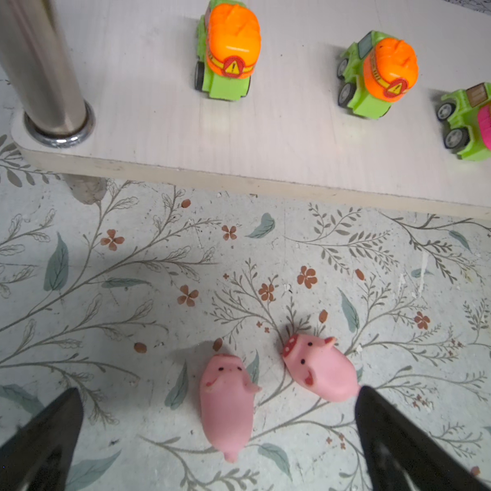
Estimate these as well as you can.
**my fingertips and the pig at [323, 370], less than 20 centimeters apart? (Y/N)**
Y

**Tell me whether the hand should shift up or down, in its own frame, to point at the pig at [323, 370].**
down

